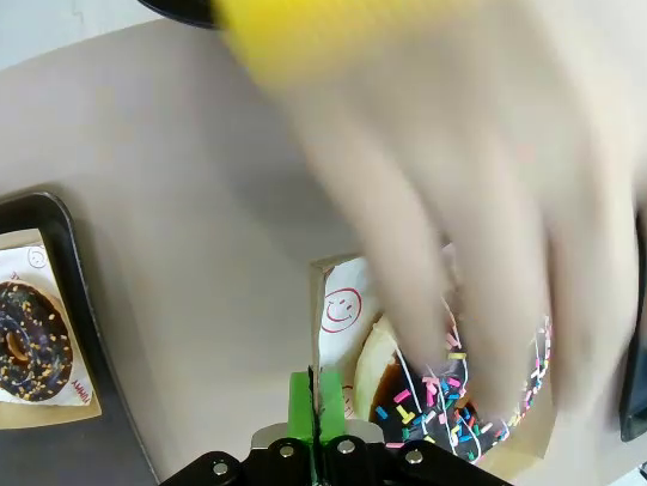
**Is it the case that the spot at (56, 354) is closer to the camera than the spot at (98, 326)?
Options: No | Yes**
Yes

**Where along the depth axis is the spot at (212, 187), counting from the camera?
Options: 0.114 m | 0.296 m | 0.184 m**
0.296 m

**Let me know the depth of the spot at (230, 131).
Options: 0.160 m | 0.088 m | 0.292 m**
0.292 m

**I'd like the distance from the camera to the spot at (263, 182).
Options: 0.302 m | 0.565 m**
0.302 m

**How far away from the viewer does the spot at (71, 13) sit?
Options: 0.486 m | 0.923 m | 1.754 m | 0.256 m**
0.256 m

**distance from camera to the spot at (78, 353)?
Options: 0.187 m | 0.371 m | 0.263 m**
0.263 m

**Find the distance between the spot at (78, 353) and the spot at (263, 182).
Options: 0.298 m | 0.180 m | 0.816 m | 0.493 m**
0.180 m

